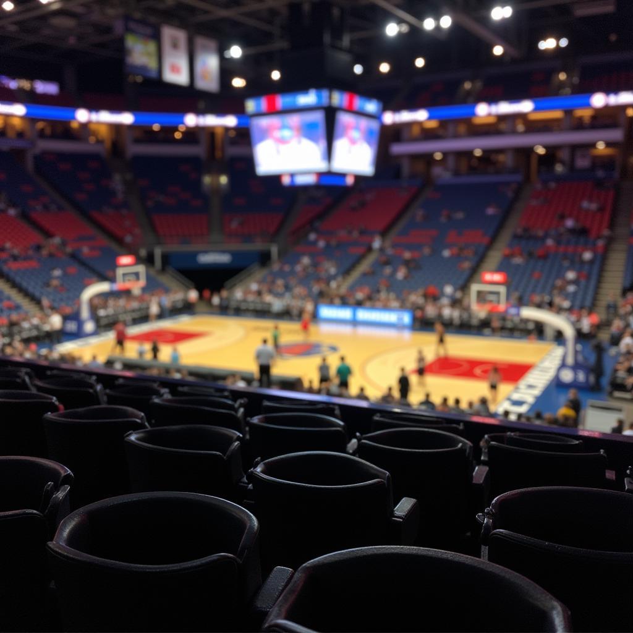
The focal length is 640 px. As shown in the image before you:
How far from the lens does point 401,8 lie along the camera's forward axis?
2325 centimetres

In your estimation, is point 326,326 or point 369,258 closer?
point 326,326

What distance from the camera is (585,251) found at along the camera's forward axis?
97.9 feet

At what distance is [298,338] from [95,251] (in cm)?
1481

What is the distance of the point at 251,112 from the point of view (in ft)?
54.9

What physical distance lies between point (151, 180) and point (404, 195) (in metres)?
16.7

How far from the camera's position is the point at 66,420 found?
386cm

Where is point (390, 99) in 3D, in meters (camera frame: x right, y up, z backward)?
(4.82, 14.14, -41.53)

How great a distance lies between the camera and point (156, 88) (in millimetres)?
42938

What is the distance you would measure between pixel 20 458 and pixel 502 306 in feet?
75.5

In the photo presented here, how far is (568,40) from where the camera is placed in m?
35.2

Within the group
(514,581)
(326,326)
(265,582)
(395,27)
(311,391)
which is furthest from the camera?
(326,326)

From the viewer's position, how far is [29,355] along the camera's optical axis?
17.5 m

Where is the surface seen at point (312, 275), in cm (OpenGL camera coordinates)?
(-22, 225, -3478)

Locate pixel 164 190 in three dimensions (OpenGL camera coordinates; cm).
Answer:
(-1005, 837, -4212)

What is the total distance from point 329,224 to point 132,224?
12.0 m

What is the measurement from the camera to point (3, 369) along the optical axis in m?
7.59

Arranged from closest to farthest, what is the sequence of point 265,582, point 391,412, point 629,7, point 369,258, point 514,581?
point 514,581, point 265,582, point 391,412, point 629,7, point 369,258

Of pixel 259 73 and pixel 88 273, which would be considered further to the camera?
pixel 259 73

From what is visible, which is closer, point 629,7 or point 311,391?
point 311,391

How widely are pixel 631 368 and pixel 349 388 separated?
7849 millimetres

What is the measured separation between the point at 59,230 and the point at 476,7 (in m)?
24.6

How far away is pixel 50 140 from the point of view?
131 ft
